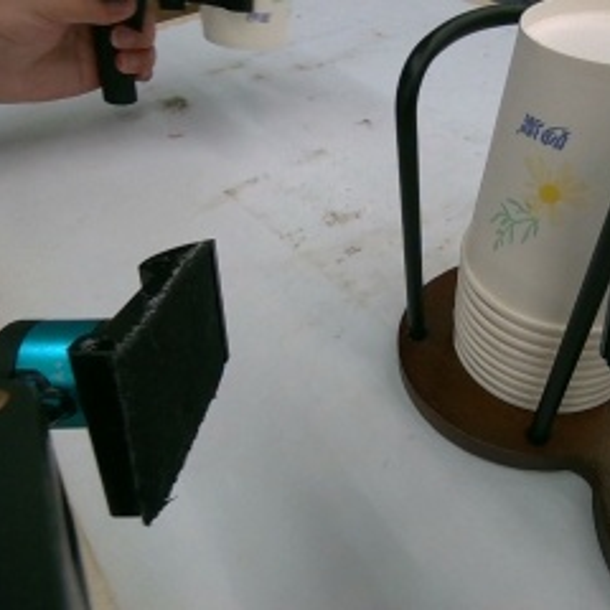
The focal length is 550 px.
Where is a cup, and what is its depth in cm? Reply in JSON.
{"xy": [252, 31], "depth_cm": 33.9}
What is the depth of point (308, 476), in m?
0.201
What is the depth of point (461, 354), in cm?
21.9
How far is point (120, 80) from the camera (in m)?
0.382
